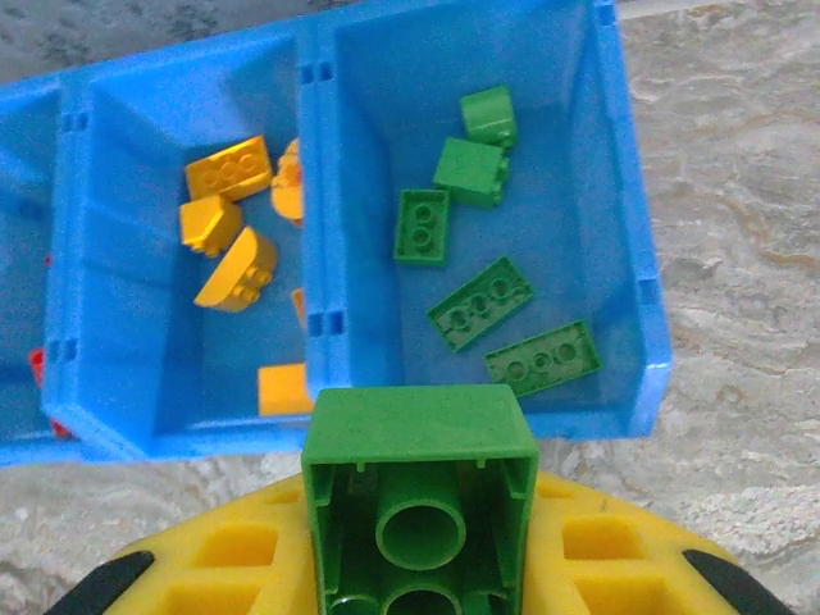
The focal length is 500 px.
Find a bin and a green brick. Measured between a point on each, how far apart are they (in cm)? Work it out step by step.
Bin: pixel (632, 242), depth ≈ 21.8 cm
Green brick: pixel (420, 493), depth ≈ 7.4 cm
Offset in the image plane ≈ 11.0 cm
Depth offset = 21.8 − 7.4 = 14.4 cm
Total distance = √(offset in the image plane² + depth offset²) = √(11.0² + 14.4²) = 18.1 cm
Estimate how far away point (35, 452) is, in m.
0.33
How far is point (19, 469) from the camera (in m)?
0.39
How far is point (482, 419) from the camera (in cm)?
7.6
